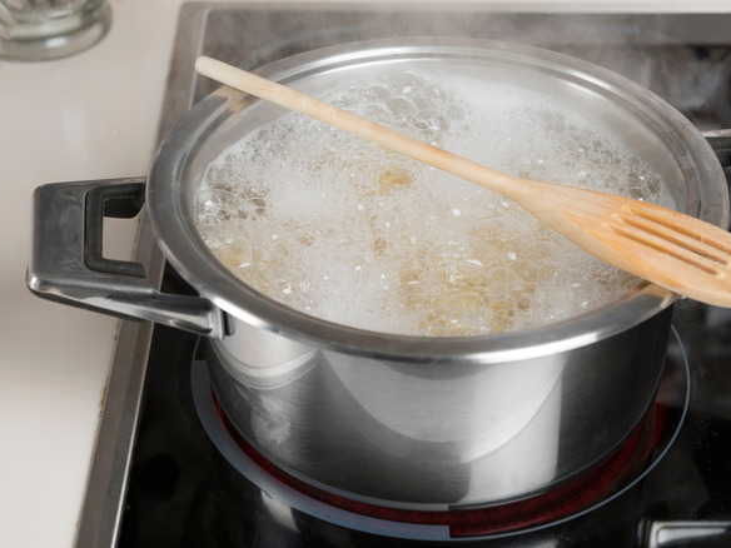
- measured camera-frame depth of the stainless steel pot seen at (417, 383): 60 cm
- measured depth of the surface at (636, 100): 72 cm
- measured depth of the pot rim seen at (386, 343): 58 cm
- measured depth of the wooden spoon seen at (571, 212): 66 cm
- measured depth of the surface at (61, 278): 61 cm
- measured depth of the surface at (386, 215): 72 cm
